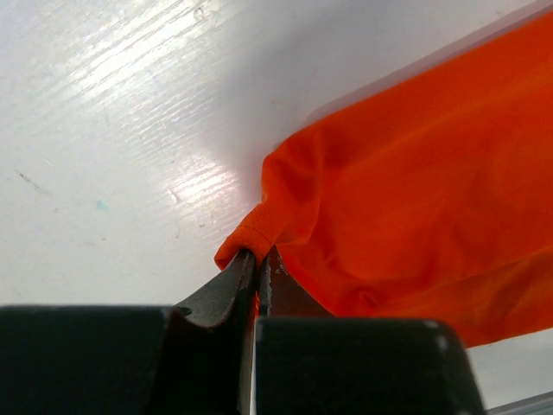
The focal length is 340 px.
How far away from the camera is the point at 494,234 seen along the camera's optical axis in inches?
7.31

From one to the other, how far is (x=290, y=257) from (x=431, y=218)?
7.9cm

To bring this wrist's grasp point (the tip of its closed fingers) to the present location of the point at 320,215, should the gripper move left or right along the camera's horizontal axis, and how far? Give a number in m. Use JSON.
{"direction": "right", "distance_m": 0.030}

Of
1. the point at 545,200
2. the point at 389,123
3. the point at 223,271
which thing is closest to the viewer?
the point at 223,271

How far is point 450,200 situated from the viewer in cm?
17.7

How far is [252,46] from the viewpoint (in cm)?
13.9

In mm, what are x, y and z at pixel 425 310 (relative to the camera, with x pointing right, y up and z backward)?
(98, -66, -219)

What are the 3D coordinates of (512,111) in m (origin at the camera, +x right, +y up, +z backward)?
(0.108, 0.044, -0.152)

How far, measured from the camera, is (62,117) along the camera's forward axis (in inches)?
5.88

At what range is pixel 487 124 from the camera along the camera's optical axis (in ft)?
0.508

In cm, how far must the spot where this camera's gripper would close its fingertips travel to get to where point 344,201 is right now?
5.3

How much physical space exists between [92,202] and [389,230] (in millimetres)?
157

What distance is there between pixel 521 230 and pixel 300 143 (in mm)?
132

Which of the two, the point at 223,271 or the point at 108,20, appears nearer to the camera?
the point at 223,271

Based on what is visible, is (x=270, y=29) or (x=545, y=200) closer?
(x=270, y=29)

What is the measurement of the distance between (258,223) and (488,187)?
0.400ft

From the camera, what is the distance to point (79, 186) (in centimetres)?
16.8

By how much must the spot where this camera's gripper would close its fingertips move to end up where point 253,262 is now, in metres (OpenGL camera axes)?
(-0.002, 0.000, 0.033)

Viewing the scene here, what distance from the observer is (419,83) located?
0.483 feet

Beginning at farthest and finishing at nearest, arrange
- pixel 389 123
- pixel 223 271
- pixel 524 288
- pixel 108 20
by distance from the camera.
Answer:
pixel 524 288 → pixel 389 123 → pixel 108 20 → pixel 223 271

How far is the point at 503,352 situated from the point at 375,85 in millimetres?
252

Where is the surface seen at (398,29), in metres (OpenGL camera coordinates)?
(0.051, 0.074, -0.138)

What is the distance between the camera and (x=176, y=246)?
0.634ft

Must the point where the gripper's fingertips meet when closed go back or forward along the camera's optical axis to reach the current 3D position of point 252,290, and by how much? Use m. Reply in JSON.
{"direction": "back", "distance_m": 0.058}

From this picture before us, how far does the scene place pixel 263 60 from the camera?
0.142 meters

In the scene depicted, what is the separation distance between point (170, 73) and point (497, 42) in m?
0.139

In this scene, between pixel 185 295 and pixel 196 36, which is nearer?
pixel 196 36
